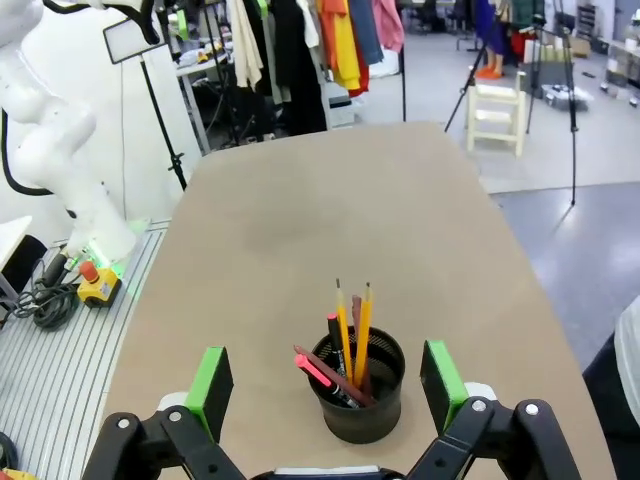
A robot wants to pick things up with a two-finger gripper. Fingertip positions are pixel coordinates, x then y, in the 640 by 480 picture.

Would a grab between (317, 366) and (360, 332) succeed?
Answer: No

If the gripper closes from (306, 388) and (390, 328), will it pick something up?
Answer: Yes

